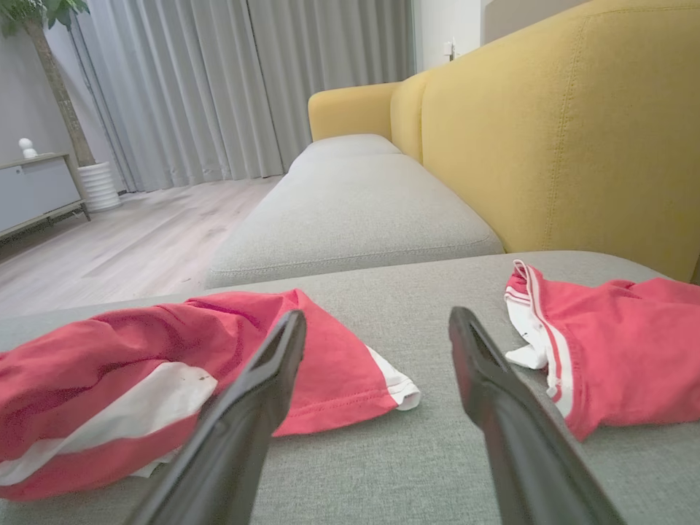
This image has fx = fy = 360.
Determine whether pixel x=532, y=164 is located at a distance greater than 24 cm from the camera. yes
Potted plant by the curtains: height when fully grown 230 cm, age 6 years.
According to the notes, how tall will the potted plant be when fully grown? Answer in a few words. 230 cm
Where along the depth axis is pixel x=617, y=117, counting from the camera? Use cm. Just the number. 48.8
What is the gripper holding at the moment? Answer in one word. Nothing
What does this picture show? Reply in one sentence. Two red and white pieces of clothing lie on a grey sofa seat with a yellow backrest, with gripper fingers in front and grey curtains and a potted plant in the background.
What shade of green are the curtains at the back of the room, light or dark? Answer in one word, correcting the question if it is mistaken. Grey
